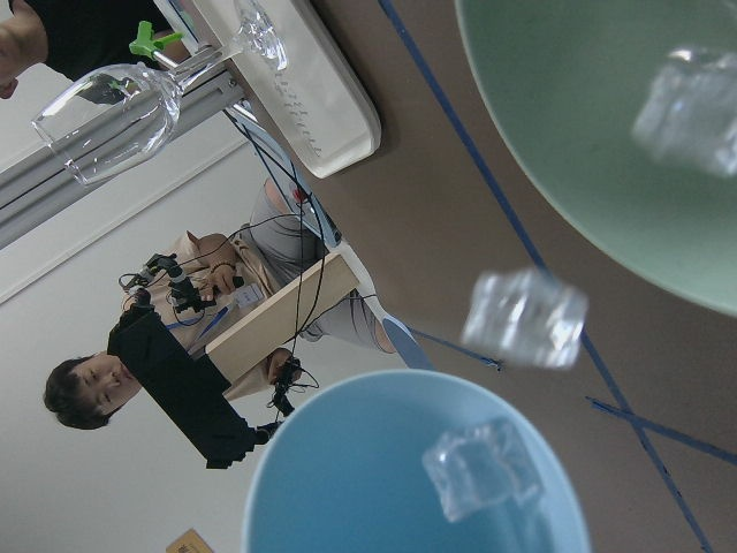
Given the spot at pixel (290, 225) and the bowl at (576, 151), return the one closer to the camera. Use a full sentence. Comparing the spot at pixel (290, 225) and the bowl at (576, 151), the smaller distance from the camera belongs to the bowl at (576, 151).
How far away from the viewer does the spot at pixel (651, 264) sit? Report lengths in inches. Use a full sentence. The spot at pixel (651, 264) lies at roughly 6.2 in from the camera.
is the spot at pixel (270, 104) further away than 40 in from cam no
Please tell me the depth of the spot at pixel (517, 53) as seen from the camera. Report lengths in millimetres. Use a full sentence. The spot at pixel (517, 53) lies at roughly 164 mm from the camera.
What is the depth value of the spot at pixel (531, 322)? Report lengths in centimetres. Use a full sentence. The spot at pixel (531, 322) has a depth from the camera of 39.5 cm.
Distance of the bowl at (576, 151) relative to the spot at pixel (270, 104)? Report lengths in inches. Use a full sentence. Going straight from the spot at pixel (270, 104) to the bowl at (576, 151) covers 17.4 in.
